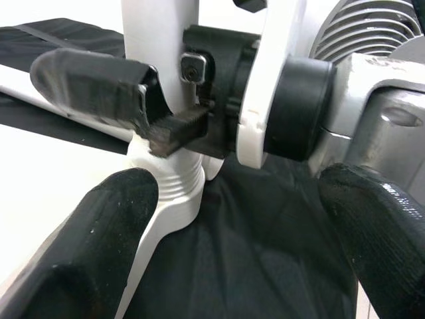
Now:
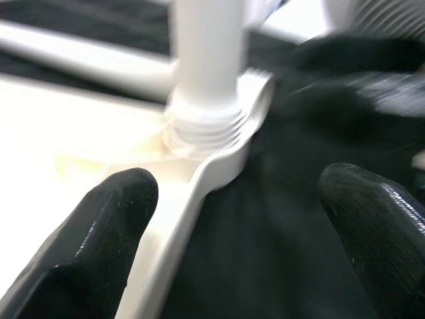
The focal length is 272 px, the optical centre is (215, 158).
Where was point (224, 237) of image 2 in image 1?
[178, 272]
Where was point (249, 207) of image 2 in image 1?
[204, 241]
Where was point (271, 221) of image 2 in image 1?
[225, 255]
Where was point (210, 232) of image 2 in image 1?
[164, 267]
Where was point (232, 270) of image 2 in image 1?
[184, 306]
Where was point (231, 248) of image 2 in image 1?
[184, 283]
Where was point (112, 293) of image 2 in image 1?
on the gripper
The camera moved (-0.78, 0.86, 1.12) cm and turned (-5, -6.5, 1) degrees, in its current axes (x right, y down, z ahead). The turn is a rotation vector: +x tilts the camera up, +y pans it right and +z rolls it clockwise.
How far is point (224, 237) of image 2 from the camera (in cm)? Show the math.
Same point in image 1: (178, 272)
Lens distortion: small
With the camera's turn undone = (178, 272) rotated by (5, 6.5, -1) degrees = (211, 245)
Shift in x = 211 − 224 = -13 px
Pixels from centre = 211 − 215 = -4 px
Depth = (focal length × move right − pixels from centre × move ahead) / shift = (272 × (-0.78) − (-4) × 1.12) / (-13) = (-212.16 − (-4.48)) / (-13) = -207.68 / (-13) = 16.0 cm
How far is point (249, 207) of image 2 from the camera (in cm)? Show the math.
Same point in image 1: (204, 241)
Lens distortion: small
With the camera's turn undone = (204, 241) rotated by (5, 6.5, -1) degrees = (236, 216)
Shift in x = 236 − 249 = -13 px
Pixels from centre = 236 − 215 = 21 px
Depth = (focal length × move right − pixels from centre × move ahead) / shift = (272 × (-0.78) − 21 × 1.12) / (-13) = (-212.16 − 23.52) / (-13) = -235.68 / (-13) = 18.1 cm
